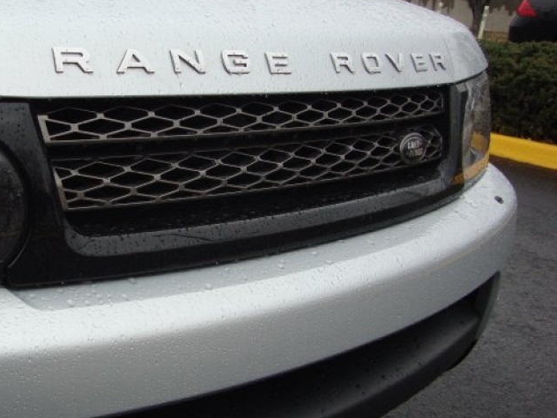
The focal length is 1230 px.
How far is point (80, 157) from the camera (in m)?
1.737
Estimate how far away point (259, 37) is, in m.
1.889
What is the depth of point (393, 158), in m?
2.132
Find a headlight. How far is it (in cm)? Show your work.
Position in the image: (474, 127)
Opposite edges: (471, 181), (477, 76)
Apparent span = √((477 - 471)² + (181 - 76)²) = 105 px
Real span ≈ 19.8 cm
Distance = focal length · real span / apparent span = 1230 · 19.8 / 105 = 231.9 cm
